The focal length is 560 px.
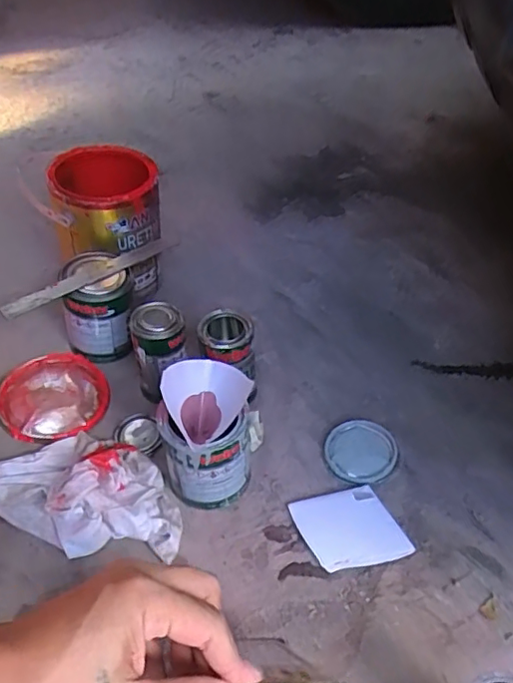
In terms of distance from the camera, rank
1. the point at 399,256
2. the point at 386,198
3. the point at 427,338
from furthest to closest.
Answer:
1. the point at 386,198
2. the point at 399,256
3. the point at 427,338

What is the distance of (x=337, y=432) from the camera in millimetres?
761

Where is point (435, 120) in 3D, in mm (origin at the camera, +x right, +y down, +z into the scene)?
(404, -499, 1299)

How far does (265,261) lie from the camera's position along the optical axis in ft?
3.383

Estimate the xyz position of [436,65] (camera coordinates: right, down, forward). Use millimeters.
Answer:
(486, -746, 1561)

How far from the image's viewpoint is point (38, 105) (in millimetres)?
1423

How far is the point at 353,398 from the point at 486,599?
295 mm

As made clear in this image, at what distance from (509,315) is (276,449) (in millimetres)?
453

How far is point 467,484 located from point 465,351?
0.749ft

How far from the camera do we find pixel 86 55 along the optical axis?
1579mm

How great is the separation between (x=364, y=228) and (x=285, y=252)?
158 millimetres

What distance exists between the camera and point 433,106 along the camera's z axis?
1.423 m

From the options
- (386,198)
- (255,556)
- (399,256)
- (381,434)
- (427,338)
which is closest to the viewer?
(255,556)

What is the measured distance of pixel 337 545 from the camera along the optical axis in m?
0.645

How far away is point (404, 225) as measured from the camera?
106.3 centimetres

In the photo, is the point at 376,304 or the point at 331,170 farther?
the point at 331,170

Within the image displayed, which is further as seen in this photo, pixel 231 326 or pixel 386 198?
pixel 386 198

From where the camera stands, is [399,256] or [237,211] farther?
[237,211]

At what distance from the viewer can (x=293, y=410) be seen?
2.596 feet

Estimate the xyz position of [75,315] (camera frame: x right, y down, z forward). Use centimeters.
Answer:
(-25.1, -3.6, 77.8)

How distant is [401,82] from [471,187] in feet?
1.915

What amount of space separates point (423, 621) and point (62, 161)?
0.758 meters

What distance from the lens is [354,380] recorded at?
814 mm
